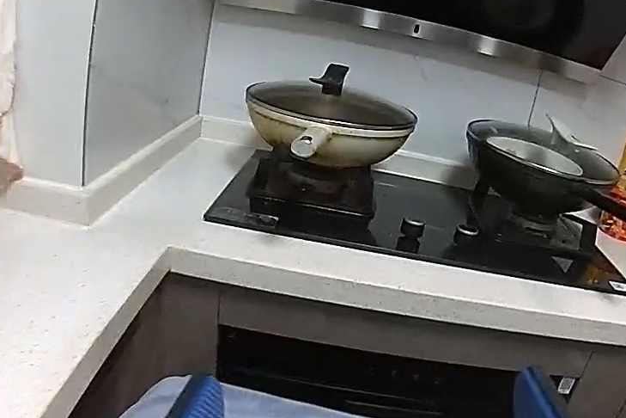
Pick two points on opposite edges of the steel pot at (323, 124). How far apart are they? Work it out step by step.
Actual size ≈ 25.3 cm
Edges: (273, 82), (385, 158)
Size in the image = sqrt((385 - 273)^2 + (158 - 82)^2) = 135 px
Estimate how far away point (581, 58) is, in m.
1.091
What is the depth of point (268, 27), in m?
1.150
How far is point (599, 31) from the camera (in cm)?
102.3
